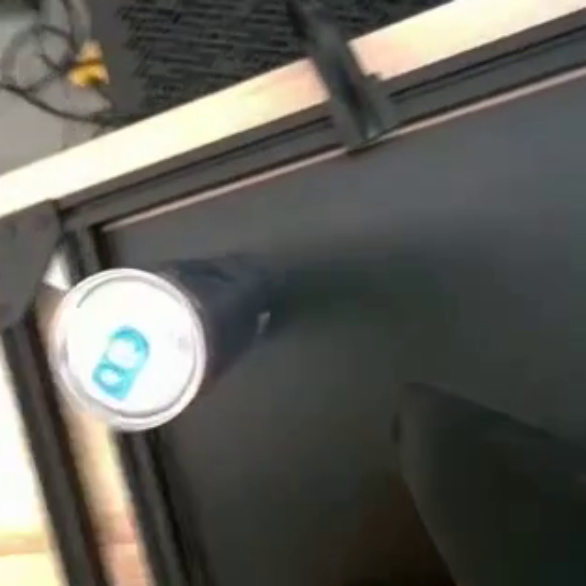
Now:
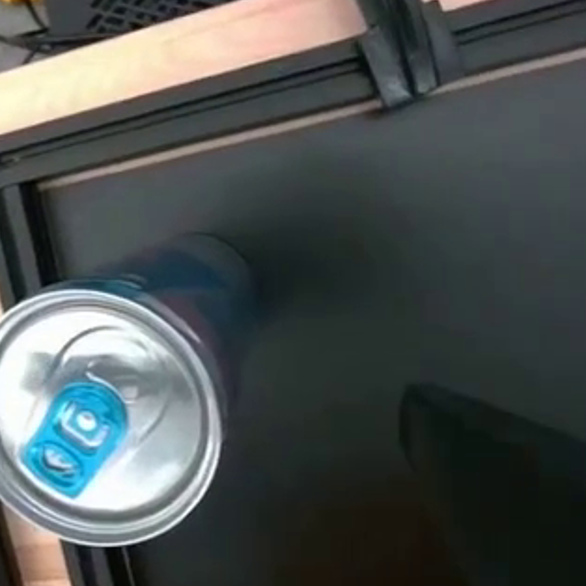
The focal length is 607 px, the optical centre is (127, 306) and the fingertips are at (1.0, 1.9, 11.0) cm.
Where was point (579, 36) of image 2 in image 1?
[477, 91]
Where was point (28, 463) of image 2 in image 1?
[95, 383]
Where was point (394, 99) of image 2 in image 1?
[356, 145]
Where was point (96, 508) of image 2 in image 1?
[135, 409]
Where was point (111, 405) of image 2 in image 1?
[139, 343]
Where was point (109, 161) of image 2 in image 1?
[153, 205]
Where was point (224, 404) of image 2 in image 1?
[213, 349]
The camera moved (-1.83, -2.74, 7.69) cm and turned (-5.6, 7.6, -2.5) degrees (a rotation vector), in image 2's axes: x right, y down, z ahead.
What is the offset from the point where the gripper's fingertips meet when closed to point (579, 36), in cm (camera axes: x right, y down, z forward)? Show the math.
Match in image 1: (477, 91)
Lens distortion: small
Corrected for the turn = (477, 91) rotated by (5.6, -7.6, 2.5) degrees = (397, 52)
Parallax in x = 397 - 579 = -182 px
Pixels from centre = 397 - 127 = 270 px
Depth = (focal length * move right - pixels from centre * move ahead) / parallax = (607 * (-1.83) - 270 * 7.69) / (-182) = (-1110.81 - 2076.3) / (-182) = -3187.11 / (-182) = 17.5 cm
Right of the camera: about 13.2 cm
Down from the camera: about -7.9 cm
From the fingertips = (right, down, depth) - fingertips = (13.2, -7.9, 17.5) - (1.0, 1.9, 11.0) = (12.2, -9.8, 6.5) cm
Is that point where the fingertips would close? no
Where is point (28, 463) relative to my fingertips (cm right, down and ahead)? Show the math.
Match in image 1: (95, 383)
Lens distortion: small
Corrected for the turn = (95, 383) rotated by (5.6, -7.6, 2.5) degrees = (12, 321)
Parallax in y = 321 - 463 = -142 px
Pixels from centre = 321 - 306 = 15 px
Depth = (focal length * move down - pixels from centre * move ahead) / parallax = (607 * (-2.74) - 15 * 7.69) / (-142) = (-1663.18 - 115.35) / (-142) = -1778.53 / (-142) = 12.5 cm
Right of the camera = (x - centre x) * depth / focal length = (28 - 127) * 12.5 / 607 = -2.0 cm
Down from the camera = (y - centre y) * depth / focal length = (463 - 306) * 12.5 / 607 = 3.2 cm
From the fingertips = (right, down, depth) - fingertips = (-2.0, 3.2, 12.5) - (1.0, 1.9, 11.0) = (-3.0, 1.3, 1.5) cm
Is that point where the fingertips would close? maybe
